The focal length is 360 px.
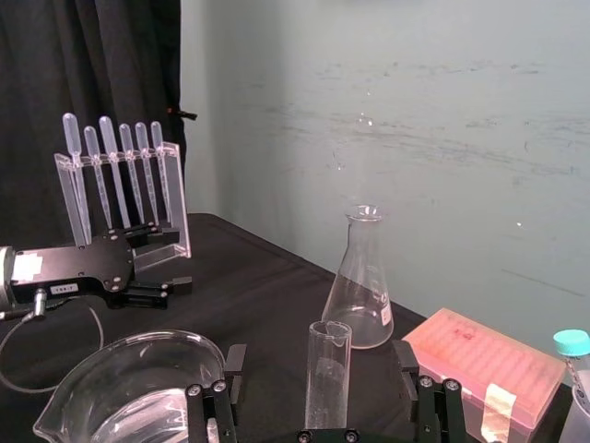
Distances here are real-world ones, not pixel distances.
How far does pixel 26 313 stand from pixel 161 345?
0.605ft

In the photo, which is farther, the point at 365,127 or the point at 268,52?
the point at 268,52

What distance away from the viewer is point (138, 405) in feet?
0.795

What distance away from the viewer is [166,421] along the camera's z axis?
0.243 metres

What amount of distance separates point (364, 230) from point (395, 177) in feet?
1.301

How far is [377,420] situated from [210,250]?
41.2 centimetres

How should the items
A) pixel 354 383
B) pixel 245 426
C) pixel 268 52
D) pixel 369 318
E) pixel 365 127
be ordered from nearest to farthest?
pixel 245 426
pixel 354 383
pixel 369 318
pixel 365 127
pixel 268 52

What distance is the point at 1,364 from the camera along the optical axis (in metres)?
0.384

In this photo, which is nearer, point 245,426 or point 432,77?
point 245,426

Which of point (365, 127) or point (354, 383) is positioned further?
point (365, 127)

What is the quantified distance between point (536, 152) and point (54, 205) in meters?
1.172

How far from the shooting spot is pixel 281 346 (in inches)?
16.09

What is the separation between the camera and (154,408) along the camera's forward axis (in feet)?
0.802

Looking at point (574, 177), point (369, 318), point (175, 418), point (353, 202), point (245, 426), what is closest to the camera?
point (175, 418)

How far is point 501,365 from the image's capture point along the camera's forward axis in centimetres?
30.7

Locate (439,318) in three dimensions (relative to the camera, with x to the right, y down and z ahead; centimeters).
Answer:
(14.2, 9.2, 36.4)

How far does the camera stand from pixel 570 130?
0.502 m

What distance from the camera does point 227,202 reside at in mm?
1291

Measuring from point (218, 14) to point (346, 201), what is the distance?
2.226 ft

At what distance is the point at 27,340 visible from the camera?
41.7 cm

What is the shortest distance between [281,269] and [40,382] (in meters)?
0.329

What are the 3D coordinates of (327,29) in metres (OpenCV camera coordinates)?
(0.062, -0.423, 0.770)

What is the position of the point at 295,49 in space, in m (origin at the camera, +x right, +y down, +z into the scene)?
(-0.008, -0.422, 0.856)
